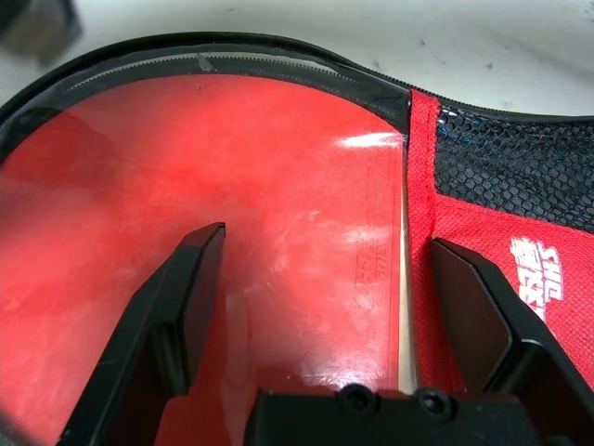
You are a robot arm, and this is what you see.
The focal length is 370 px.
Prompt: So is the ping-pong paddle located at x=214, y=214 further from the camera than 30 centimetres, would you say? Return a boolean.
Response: False

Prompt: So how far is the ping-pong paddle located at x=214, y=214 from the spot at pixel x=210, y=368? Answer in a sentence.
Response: The Euclidean distance from the ping-pong paddle located at x=214, y=214 to the spot at pixel x=210, y=368 measures 5.4 centimetres.

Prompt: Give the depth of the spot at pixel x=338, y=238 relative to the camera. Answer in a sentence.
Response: In camera coordinates, the spot at pixel x=338, y=238 has a depth of 13.7 centimetres.

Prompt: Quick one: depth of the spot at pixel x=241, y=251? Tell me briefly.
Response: The depth of the spot at pixel x=241, y=251 is 13.4 centimetres.

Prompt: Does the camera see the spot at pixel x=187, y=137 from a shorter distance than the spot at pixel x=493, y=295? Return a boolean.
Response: False

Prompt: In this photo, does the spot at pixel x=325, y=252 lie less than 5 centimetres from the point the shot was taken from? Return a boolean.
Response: False

